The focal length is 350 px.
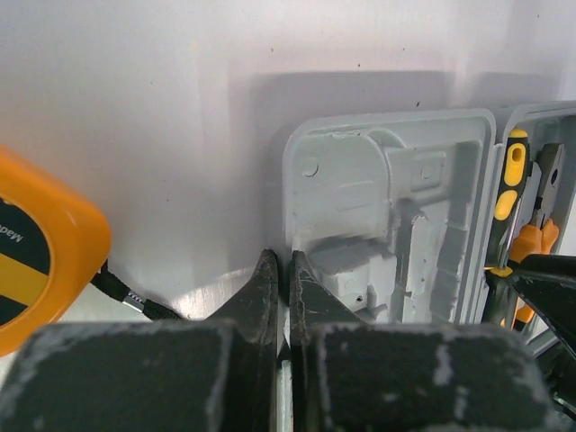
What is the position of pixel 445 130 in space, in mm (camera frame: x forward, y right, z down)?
(167, 74, -41)

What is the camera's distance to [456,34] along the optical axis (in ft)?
0.587

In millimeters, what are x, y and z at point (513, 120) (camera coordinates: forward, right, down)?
(182, 117, -51)

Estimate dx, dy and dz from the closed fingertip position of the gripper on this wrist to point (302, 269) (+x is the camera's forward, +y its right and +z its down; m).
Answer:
(-0.030, 0.006, -0.001)

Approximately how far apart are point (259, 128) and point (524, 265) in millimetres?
191

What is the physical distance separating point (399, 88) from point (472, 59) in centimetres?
5.8

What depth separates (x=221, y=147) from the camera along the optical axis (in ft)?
0.429

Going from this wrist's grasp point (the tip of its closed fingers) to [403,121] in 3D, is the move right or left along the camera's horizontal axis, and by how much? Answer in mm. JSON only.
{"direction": "right", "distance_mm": 50}

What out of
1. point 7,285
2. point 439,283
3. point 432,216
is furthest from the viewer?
point 439,283

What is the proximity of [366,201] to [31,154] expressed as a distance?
13.3 cm

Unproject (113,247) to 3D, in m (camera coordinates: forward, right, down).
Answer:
(0.121, -0.061, 0.011)

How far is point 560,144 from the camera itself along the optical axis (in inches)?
8.93

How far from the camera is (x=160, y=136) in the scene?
11.8 cm

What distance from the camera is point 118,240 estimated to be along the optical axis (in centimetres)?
12.1

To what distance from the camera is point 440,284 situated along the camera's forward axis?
0.705ft

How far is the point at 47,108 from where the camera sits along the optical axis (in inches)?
3.94

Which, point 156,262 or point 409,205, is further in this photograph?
point 409,205

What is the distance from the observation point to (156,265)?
131 millimetres

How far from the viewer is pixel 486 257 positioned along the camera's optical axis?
0.217 m

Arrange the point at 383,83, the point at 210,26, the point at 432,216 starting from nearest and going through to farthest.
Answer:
the point at 210,26 → the point at 383,83 → the point at 432,216

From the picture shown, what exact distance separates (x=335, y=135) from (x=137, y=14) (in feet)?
0.275

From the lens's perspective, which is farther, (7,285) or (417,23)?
(417,23)

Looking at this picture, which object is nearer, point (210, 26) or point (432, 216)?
point (210, 26)

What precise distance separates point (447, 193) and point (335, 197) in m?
0.077

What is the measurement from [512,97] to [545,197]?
72 mm

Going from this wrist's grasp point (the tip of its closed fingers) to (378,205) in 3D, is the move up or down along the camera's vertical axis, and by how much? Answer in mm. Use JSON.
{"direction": "up", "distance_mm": 24}

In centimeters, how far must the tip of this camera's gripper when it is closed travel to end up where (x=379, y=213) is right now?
5.8
